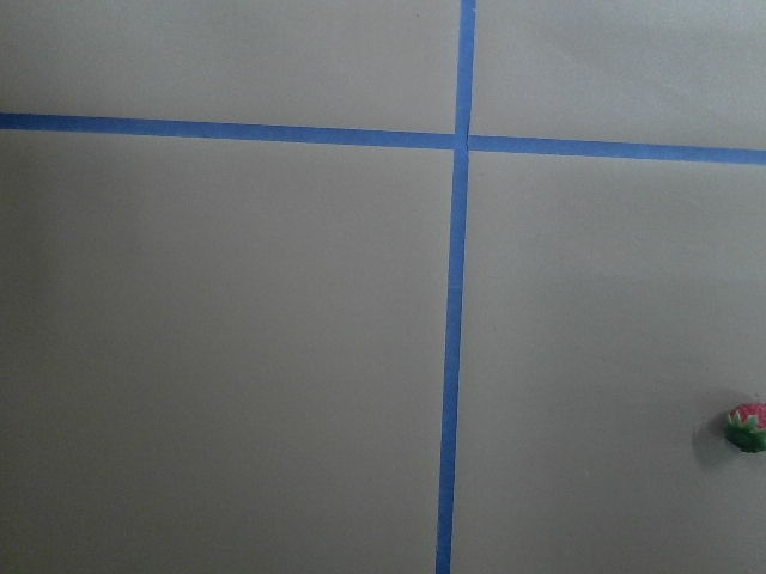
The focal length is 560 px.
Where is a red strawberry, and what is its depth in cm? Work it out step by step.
Pixel: (746, 421)
Edges: (745, 404), (745, 451)
Apparent span = 451 - 404 = 47 px
Physical span: about 2.9 cm
Distance from the camera = focal length * physical span / apparent span = 560 * 2.9 / 47 = 34.6 cm
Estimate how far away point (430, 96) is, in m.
0.35
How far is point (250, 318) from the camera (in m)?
0.36
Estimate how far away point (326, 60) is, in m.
0.35
